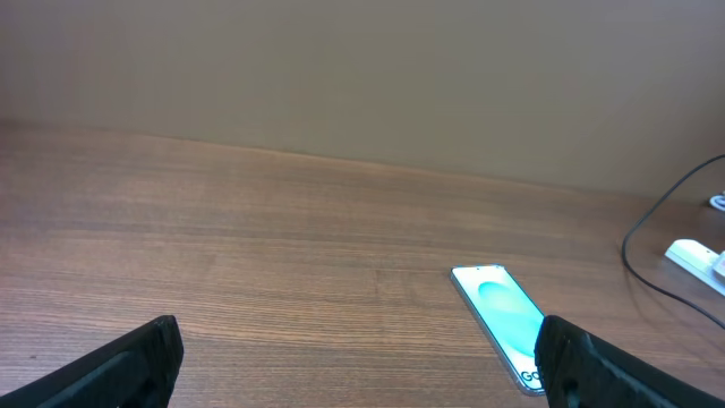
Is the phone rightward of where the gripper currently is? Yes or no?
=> Yes.
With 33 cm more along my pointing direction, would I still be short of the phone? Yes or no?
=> No.
